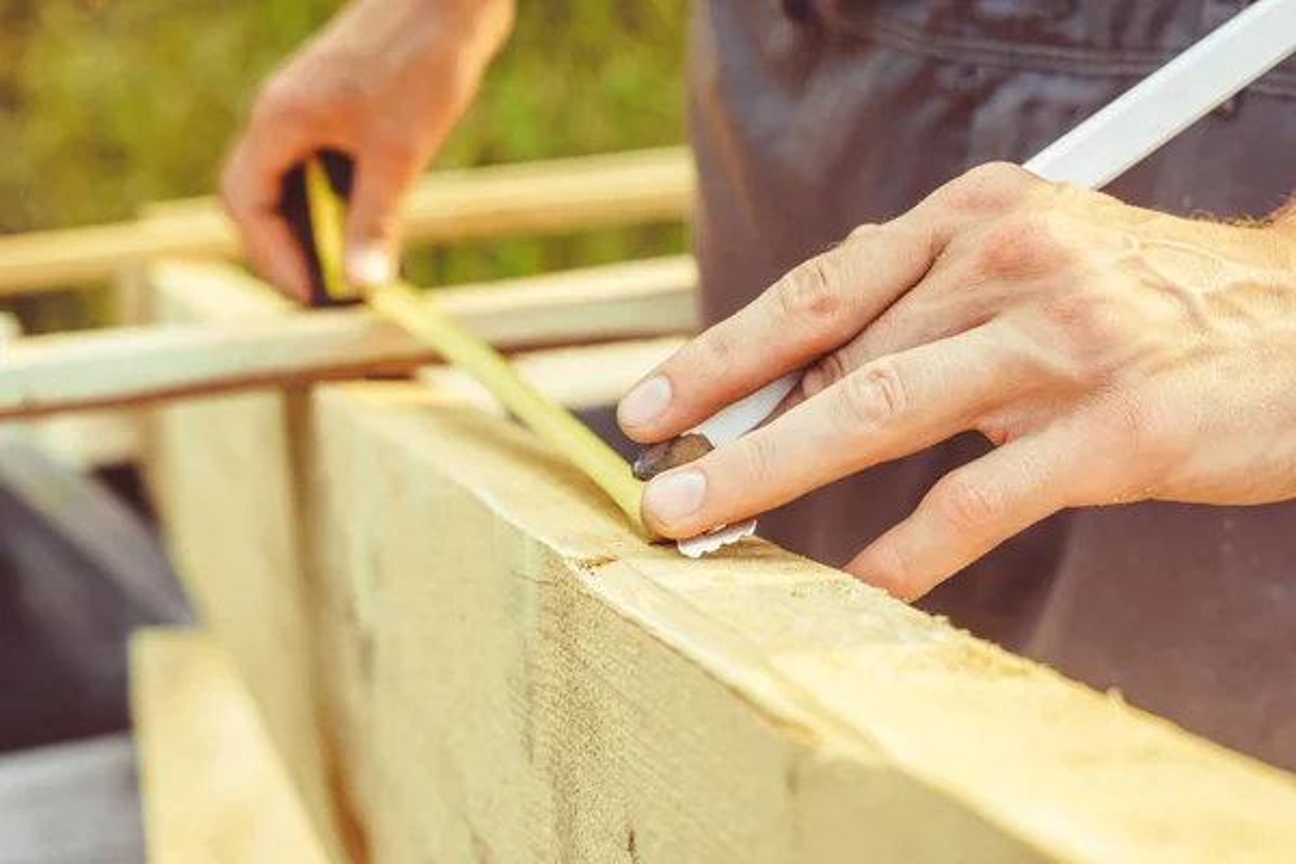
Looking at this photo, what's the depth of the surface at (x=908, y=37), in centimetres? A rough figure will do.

148 centimetres

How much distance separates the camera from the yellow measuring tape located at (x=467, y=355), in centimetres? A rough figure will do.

141 centimetres

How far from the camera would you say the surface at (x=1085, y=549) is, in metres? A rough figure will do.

1.44 metres

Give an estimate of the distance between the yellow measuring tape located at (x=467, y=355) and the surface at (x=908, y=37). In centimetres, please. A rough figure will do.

36 centimetres

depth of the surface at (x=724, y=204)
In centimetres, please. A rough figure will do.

170 centimetres

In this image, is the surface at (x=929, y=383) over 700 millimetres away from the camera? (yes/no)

yes

